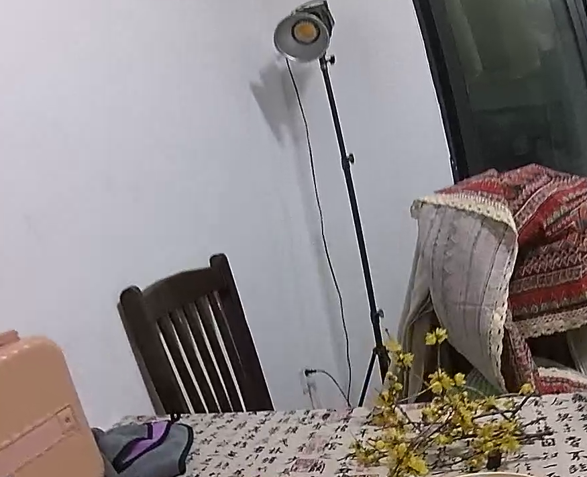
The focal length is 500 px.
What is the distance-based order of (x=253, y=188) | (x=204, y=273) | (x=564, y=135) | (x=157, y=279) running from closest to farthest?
(x=157, y=279) → (x=204, y=273) → (x=253, y=188) → (x=564, y=135)

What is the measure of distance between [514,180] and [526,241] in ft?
0.615

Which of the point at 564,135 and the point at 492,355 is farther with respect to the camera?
the point at 564,135

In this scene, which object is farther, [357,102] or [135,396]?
[357,102]

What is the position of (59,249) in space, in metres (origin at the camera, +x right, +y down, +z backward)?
(-0.445, 0.001, -0.886)

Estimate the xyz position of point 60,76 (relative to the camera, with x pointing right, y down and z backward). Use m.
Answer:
(-0.492, -0.378, -0.963)

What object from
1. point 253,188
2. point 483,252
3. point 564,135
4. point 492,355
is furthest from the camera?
point 564,135

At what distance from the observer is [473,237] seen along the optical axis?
108.7 cm

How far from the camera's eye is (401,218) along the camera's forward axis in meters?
1.926

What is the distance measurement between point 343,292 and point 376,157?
55.1 centimetres

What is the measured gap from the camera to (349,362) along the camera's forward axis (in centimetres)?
199.6

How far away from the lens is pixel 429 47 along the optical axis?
1948mm

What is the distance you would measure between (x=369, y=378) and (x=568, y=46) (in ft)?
5.544

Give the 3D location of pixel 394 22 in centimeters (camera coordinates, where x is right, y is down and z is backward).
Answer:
(39.9, -92.4, -192.5)

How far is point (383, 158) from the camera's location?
193.2 centimetres

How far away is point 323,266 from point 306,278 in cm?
15.5

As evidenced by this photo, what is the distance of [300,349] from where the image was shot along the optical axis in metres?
1.819

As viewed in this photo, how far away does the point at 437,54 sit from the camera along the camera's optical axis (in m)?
1.953

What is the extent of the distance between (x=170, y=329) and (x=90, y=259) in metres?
0.255

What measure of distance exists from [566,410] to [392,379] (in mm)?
259

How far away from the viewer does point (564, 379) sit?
997 mm

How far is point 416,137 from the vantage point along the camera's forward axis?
6.312ft
